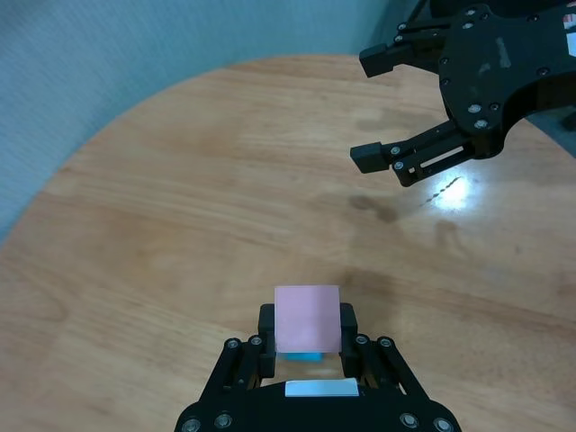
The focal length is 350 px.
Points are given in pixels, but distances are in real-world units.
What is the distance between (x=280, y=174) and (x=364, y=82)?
136 mm

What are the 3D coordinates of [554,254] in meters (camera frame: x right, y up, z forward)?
(0.214, -0.027, 0.277)

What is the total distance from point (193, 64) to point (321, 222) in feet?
1.090

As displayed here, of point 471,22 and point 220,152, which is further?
point 220,152

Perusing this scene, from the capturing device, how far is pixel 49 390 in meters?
0.297

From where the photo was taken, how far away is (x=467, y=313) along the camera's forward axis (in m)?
0.270

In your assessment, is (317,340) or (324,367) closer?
(317,340)

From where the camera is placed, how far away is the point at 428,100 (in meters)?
0.350

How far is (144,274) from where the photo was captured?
1.066ft

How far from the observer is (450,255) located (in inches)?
11.39

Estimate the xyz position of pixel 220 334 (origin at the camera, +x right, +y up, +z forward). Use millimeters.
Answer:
(-53, -95, 293)

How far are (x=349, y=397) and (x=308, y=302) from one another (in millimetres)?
64

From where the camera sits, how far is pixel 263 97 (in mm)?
384

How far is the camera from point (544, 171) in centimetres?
30.4

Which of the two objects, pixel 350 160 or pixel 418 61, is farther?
pixel 350 160

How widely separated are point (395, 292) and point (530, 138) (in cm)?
19.1

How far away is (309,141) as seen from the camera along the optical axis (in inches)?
13.90

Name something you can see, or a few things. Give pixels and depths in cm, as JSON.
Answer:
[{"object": "pink block", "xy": [306, 317], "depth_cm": 16.3}]
